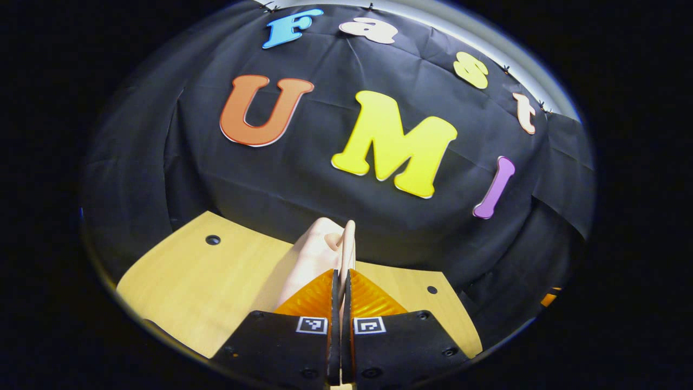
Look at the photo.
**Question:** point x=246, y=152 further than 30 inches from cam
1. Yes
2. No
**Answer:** 2

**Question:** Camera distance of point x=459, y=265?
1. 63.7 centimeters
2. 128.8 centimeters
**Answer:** 1

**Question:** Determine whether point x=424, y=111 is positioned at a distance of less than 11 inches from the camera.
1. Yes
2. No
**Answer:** 2

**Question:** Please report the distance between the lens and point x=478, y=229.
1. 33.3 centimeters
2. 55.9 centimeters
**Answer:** 2

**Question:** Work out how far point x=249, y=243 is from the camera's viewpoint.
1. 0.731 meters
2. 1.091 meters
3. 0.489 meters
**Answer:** 3

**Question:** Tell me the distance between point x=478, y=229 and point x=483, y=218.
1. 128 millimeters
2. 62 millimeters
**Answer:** 2

